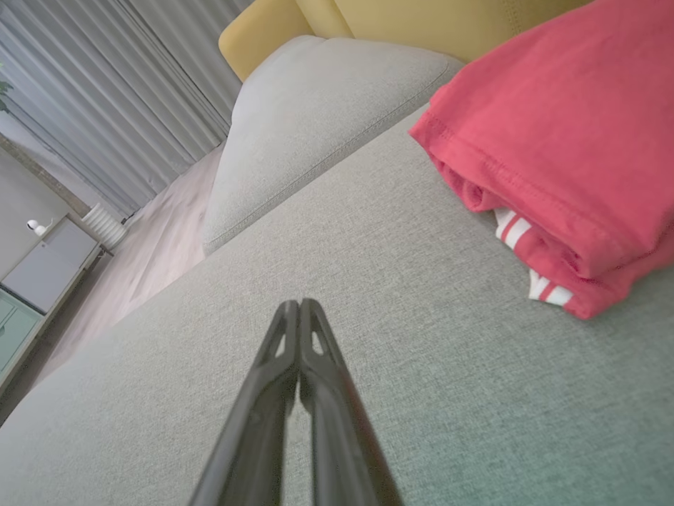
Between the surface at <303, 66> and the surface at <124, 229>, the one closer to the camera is the surface at <303, 66>.
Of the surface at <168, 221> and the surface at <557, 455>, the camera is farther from the surface at <168, 221>.
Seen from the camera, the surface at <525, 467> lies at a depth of 0.13m.
